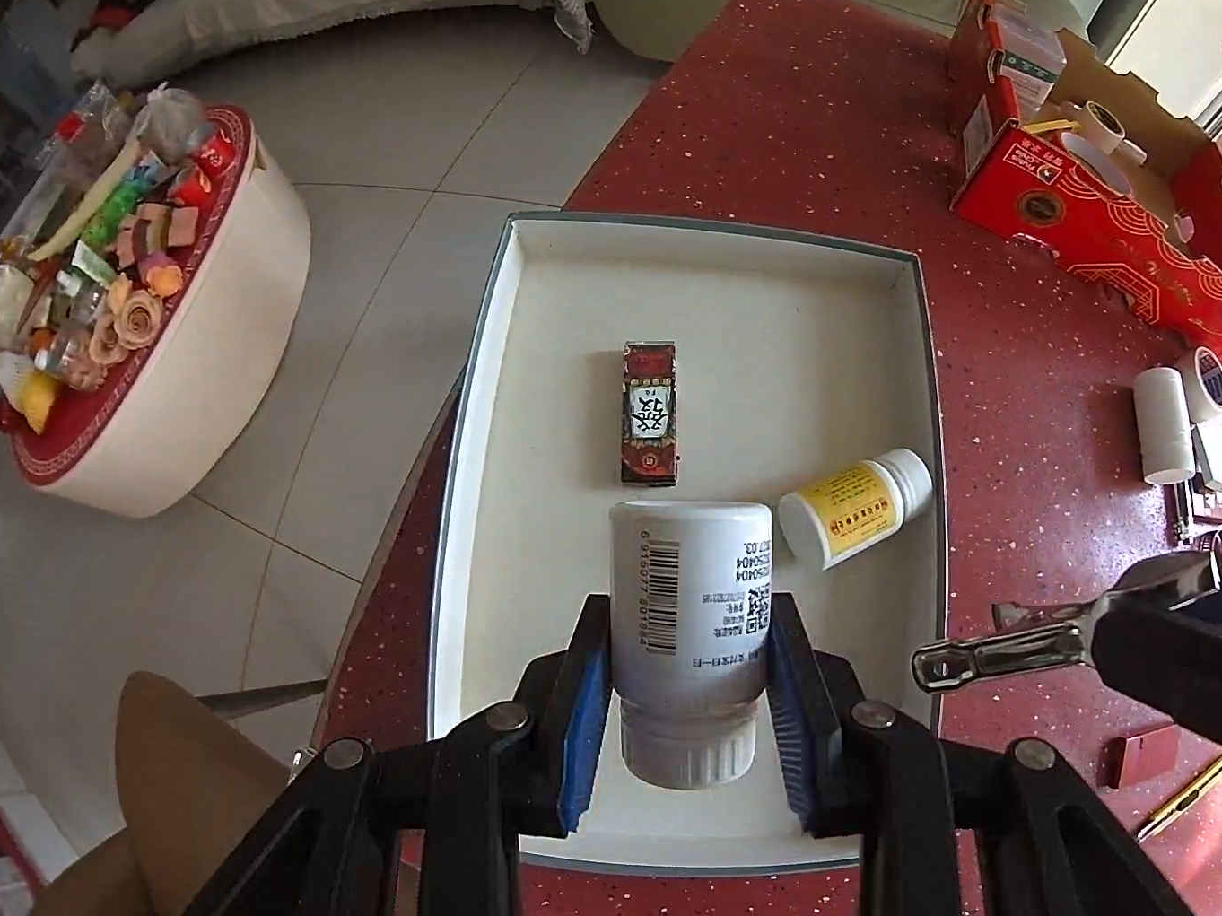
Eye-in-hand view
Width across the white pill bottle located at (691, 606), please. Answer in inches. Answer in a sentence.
In reality, the white pill bottle located at (691, 606) is 1.2 inches wide.
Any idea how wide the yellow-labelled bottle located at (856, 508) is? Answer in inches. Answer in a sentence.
A grasp on the yellow-labelled bottle located at (856, 508) requires a jaw opening of about 1.3 inches.
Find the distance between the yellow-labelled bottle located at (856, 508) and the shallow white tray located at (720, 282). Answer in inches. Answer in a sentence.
The yellow-labelled bottle located at (856, 508) and the shallow white tray are 5.4 inches apart.
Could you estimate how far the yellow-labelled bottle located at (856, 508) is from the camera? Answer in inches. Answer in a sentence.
Along the camera's viewing axis, the yellow-labelled bottle located at (856, 508) is 8.3 inches out.
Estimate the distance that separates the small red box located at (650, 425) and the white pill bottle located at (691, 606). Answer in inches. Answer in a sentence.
A straight line from the small red box to the white pill bottle located at (691, 606) would be 6.0 inches long.
